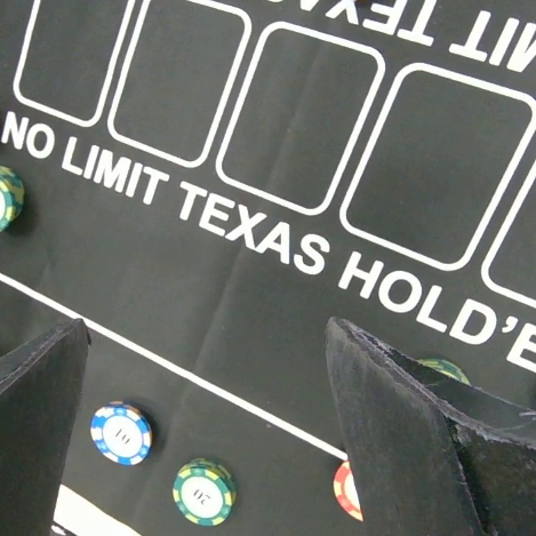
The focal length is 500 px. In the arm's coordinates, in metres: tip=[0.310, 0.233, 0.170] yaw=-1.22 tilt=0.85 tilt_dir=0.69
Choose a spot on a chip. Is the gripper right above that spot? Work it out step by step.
Chip: pixel (119, 424)
Spot straight below the gripper: (297, 306)
Offset right in the image ≈ -0.115 m
Offset up in the image ≈ -0.081 m
Image right, in the arm's axes = (cos(yaw), sin(yaw)) = (cos(-1.22), sin(-1.22)) = (0.344, -0.939)
Image up, in the arm's axes = (-sin(yaw), cos(yaw)) = (0.939, 0.344)
Move = offset right × image right + offset up × image up = -0.115 × (0.344, -0.939) + (-0.081) × (0.939, 0.344) = (-0.116, 0.080) m
Goal = tip + move = (0.310, 0.233) + (-0.116, 0.080) = (0.194, 0.313) m
Length of the move = √((-0.116)² + 0.080²) = 0.141 m
Lined up (within 0.02 m)? 0.141 ≥ 0.02, so no
